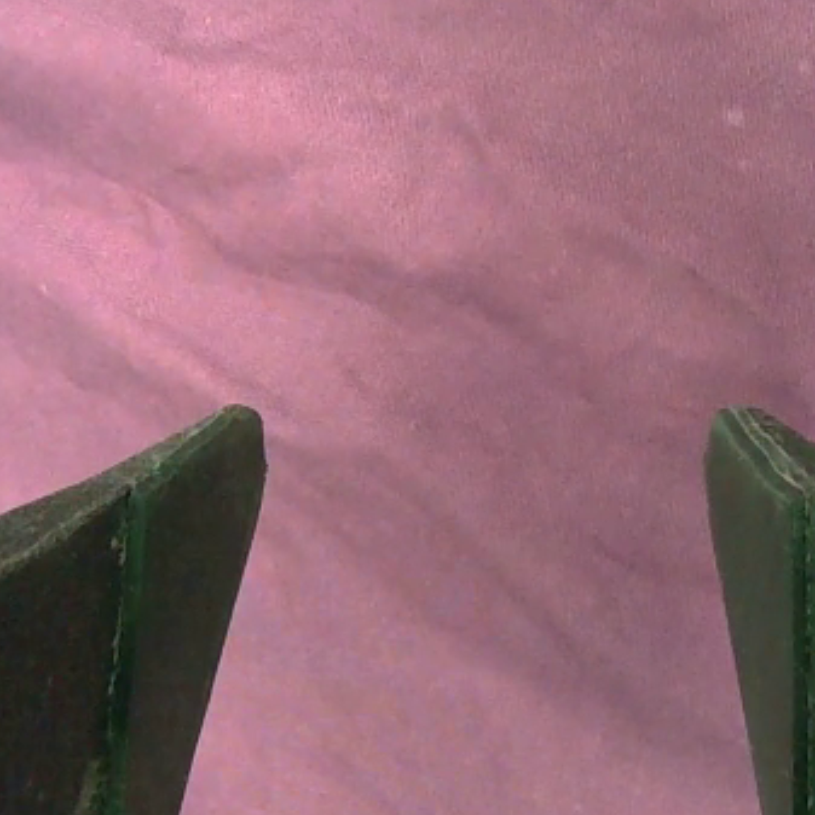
Distance from the claw tips to the large purple cloth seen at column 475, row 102 is estimated at 0.082 meters.
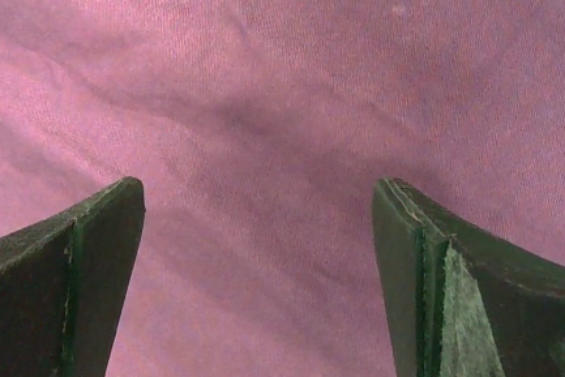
Distance from the claw tips to the large purple cloth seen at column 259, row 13 is estimated at 0.064 meters.
